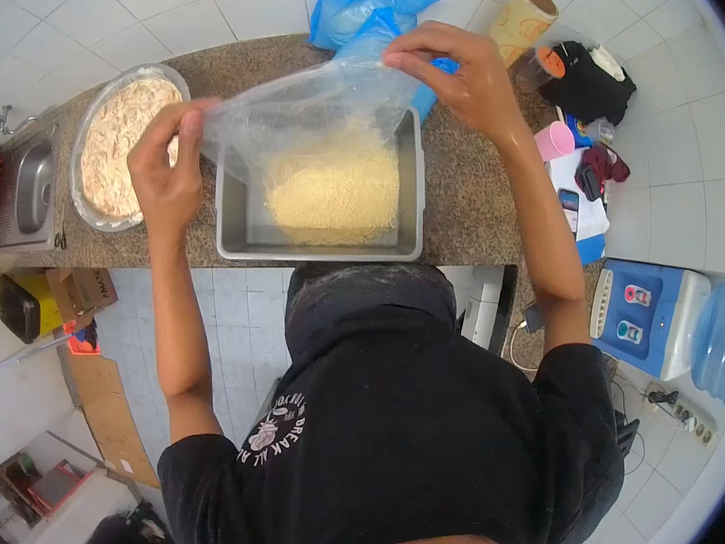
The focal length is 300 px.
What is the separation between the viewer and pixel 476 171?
2.174ft

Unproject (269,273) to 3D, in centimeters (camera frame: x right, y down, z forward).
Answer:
(-49.8, 1.1, 154.4)

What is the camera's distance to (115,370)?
1529 mm

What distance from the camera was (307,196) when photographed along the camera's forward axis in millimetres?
599

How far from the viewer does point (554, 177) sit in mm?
632

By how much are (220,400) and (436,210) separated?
1.674 metres

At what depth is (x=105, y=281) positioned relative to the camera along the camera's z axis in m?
1.374

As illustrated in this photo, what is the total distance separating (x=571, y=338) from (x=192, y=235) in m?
0.759

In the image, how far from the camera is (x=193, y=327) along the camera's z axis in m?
0.304

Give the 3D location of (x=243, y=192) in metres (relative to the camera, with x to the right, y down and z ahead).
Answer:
(-0.262, -0.178, 0.608)

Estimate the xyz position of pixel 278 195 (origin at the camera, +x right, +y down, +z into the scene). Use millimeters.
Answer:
(-181, -166, 614)

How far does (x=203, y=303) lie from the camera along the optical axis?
1493mm

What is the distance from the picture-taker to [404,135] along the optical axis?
60.2 centimetres

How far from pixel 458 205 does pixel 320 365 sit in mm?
516

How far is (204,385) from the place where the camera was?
331mm
